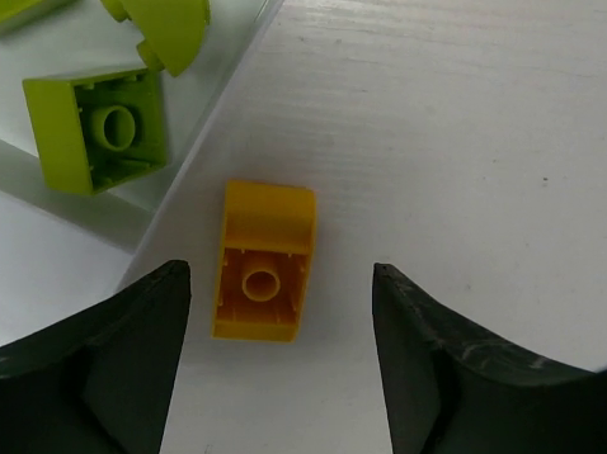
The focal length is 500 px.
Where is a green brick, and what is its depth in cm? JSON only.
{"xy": [98, 124], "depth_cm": 14.0}
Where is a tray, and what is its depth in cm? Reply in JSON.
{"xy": [5, 256], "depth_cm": 17.9}
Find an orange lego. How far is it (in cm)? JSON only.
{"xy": [271, 220], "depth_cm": 17.0}
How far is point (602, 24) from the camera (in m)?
0.17
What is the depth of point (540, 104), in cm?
18.3
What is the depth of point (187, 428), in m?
0.22
